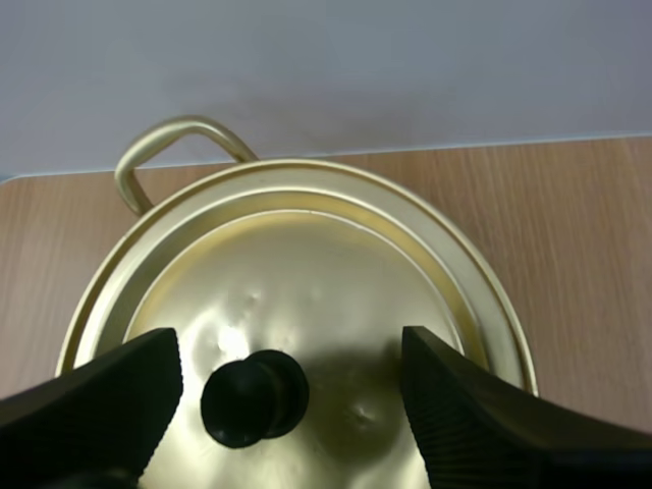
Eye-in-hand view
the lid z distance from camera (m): 0.144
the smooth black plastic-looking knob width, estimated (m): 0.034
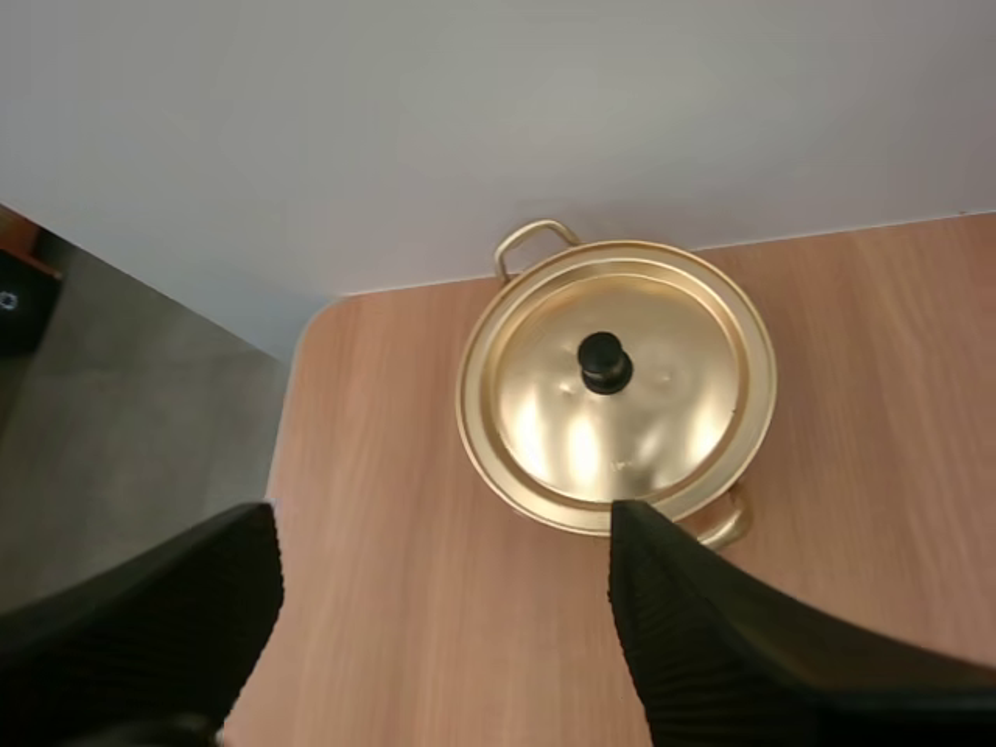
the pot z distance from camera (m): 0.317
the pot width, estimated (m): 0.170
